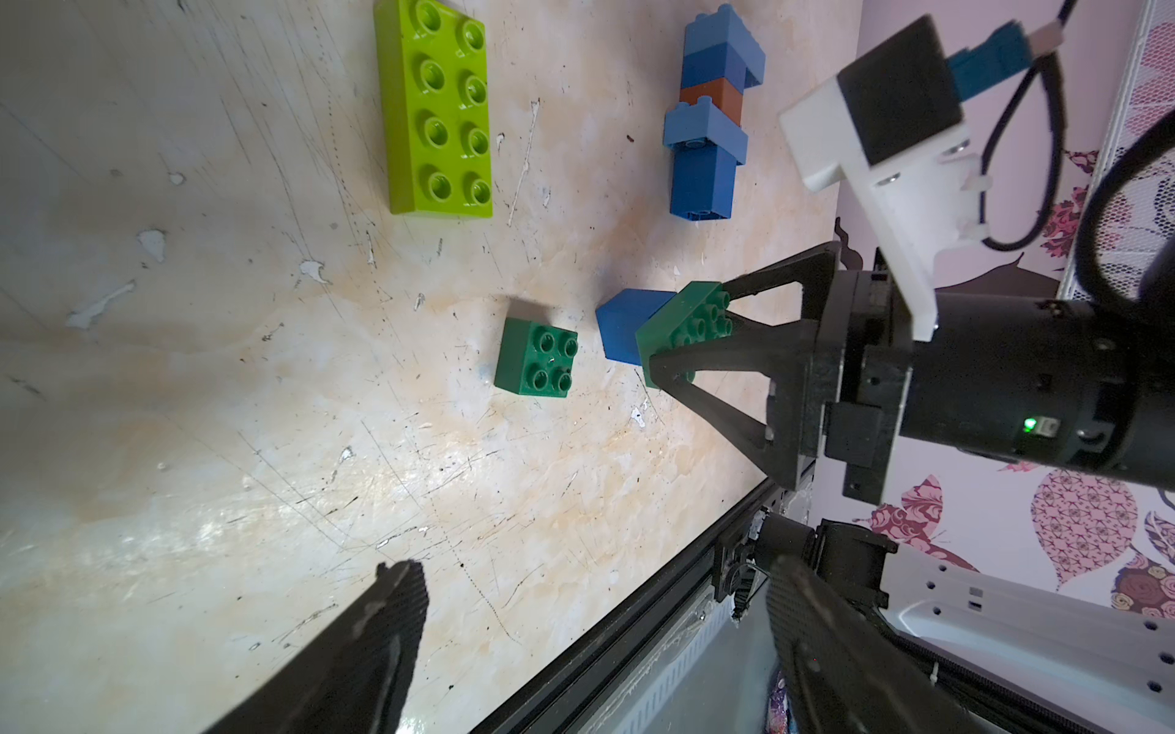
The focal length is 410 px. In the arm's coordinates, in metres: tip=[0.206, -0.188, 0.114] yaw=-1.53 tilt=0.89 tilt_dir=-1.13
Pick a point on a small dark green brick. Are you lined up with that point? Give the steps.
Small dark green brick: pixel (536, 355)
Going straight down, the gripper lands at: (396, 459)
Gap right in the picture ≈ 0.056 m
Gap up in the picture ≈ 0.034 m
Picture right, in the arm's axes = (cos(yaw), sin(yaw)) = (cos(-1.53), sin(-1.53)) = (0.041, -0.999)
Picture up, in the arm's axes = (-sin(yaw), cos(yaw)) = (0.999, 0.041)
Move = gap right × picture right + gap up × picture up = 0.056 × (0.041, -0.999) + 0.034 × (0.999, 0.041) = (0.036, -0.055) m
Goal = tip + move = (0.206, -0.188) + (0.036, -0.055) = (0.242, -0.243) m
Length of the move = √(0.036² + (-0.055)²) = 0.066 m
Lined up (within 0.02 m)? 0.066 ≥ 0.02, so no
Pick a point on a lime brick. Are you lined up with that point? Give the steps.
Lime brick: pixel (430, 41)
Going straight down, the gripper lands at: (396, 459)
Gap right in the picture ≈ 0.012 m
Gap up in the picture ≈ 0.138 m
Picture right, in the arm's axes = (cos(yaw), sin(yaw)) = (cos(-1.53), sin(-1.53)) = (0.041, -0.999)
Picture up, in the arm's axes = (-sin(yaw), cos(yaw)) = (0.999, 0.041)
Move = gap right × picture right + gap up × picture up = 0.012 × (0.041, -0.999) + 0.138 × (0.999, 0.041) = (0.138, -0.006) m
Goal = tip + move = (0.206, -0.188) + (0.138, -0.006) = (0.344, -0.194) m
Length of the move = √(0.138² + (-0.006)²) = 0.138 m
Lined up (within 0.02 m)? 0.138 ≥ 0.02, so no
